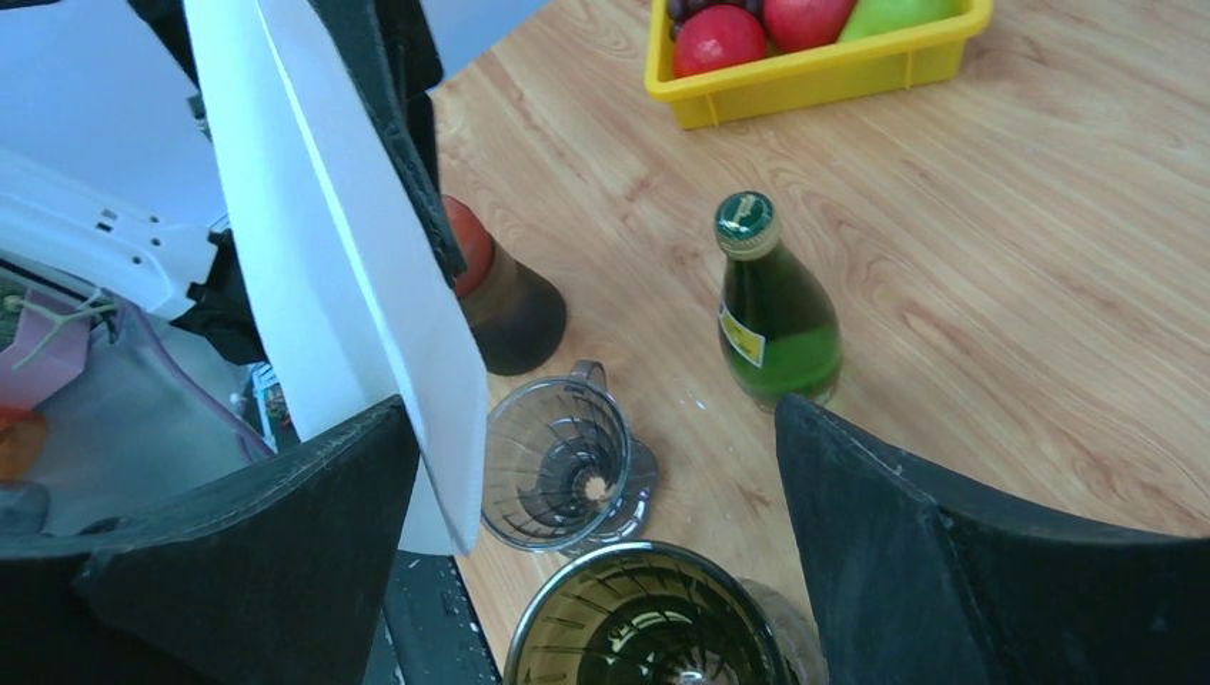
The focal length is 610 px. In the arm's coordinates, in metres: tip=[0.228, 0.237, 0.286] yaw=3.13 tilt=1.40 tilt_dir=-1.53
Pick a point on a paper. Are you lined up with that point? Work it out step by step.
Paper: pixel (367, 338)
Spot straight below the gripper: (738, 575)
Gap right in the picture: about -0.032 m
Gap up in the picture: about 0.006 m
Picture right, in the arm's axes = (cos(yaw), sin(yaw)) = (cos(3.13), sin(3.13)) = (-1.000, 0.012)
Picture up, in the arm's axes = (-sin(yaw), cos(yaw)) = (-0.012, -1.000)
Move = gap right * picture right + gap up * picture up = -0.032 * (-1.000, 0.012) + 0.006 * (-0.012, -1.000) = (0.032, -0.006) m
Goal = tip + move = (0.228, 0.237) + (0.032, -0.006) = (0.260, 0.231) m
Distance to move = sqrt(0.032^2 + (-0.006)^2) = 0.033 m
Lined up (within 0.02 m)? 0.033 >= 0.02, so no
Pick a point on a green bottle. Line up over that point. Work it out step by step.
Green bottle: pixel (779, 327)
Spot straight below the gripper: (738, 575)
Gap right in the picture: about 0.049 m
Gap up in the picture: about 0.098 m
Picture right, in the arm's axes = (cos(yaw), sin(yaw)) = (cos(3.13), sin(3.13)) = (-1.000, 0.012)
Picture up, in the arm's axes = (-sin(yaw), cos(yaw)) = (-0.012, -1.000)
Move = gap right * picture right + gap up * picture up = 0.049 * (-1.000, 0.012) + 0.098 * (-0.012, -1.000) = (-0.050, -0.097) m
Goal = tip + move = (0.228, 0.237) + (-0.050, -0.097) = (0.178, 0.140) m
Distance to move = sqrt((-0.050)^2 + (-0.097)^2) = 0.109 m
Already lined up (within 0.02 m)? 0.109 >= 0.02, so no
